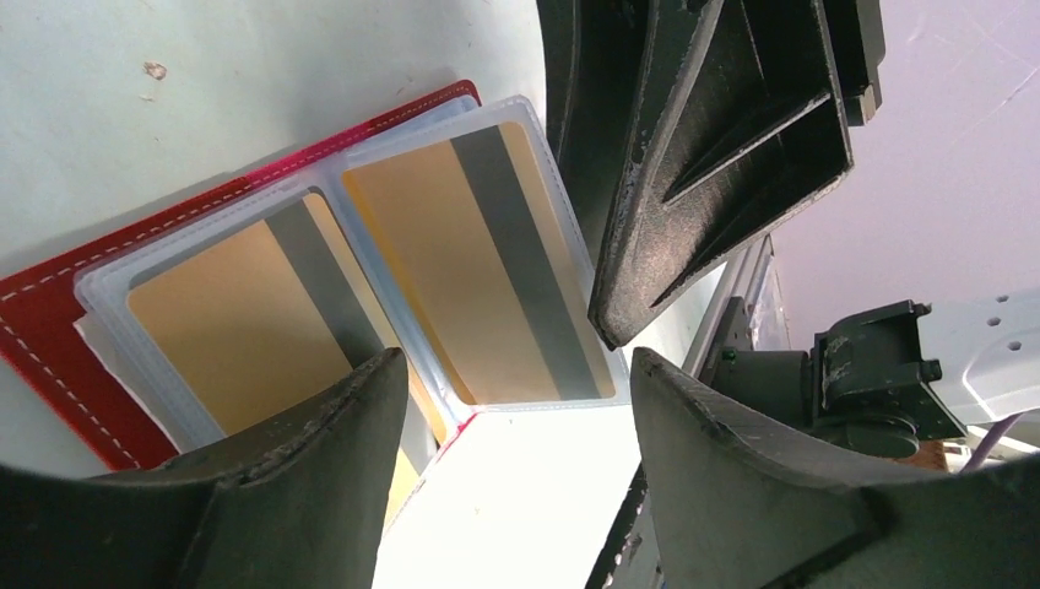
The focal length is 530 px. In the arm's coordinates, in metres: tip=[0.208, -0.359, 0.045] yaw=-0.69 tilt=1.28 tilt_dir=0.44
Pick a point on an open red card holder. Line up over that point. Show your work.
Open red card holder: pixel (55, 322)
Going straight down, the gripper lands at: (499, 359)
Gap right in the image: about -0.094 m
Gap up in the image: about 0.004 m
Image right, in the arm's axes = (cos(yaw), sin(yaw)) = (cos(-0.69), sin(-0.69)) = (0.771, -0.637)
Image up, in the arm's axes = (-sin(yaw), cos(yaw)) = (0.637, 0.771)
Move = gap right * image right + gap up * image up = -0.094 * (0.771, -0.637) + 0.004 * (0.637, 0.771) = (-0.070, 0.063) m
Target = tip + move = (0.208, -0.359) + (-0.070, 0.063) = (0.138, -0.296) m
Distance to move = sqrt((-0.070)^2 + 0.063^2) = 0.094 m
Already lined up (within 0.02 m)? 0.094 >= 0.02, so no
